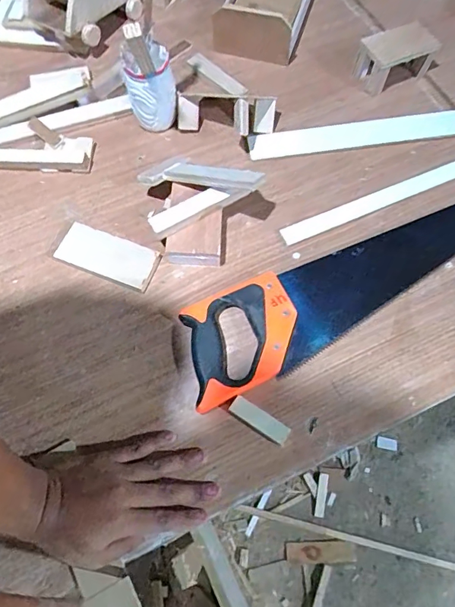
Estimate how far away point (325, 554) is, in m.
1.087
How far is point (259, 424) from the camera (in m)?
0.467
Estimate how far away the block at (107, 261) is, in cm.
56.2
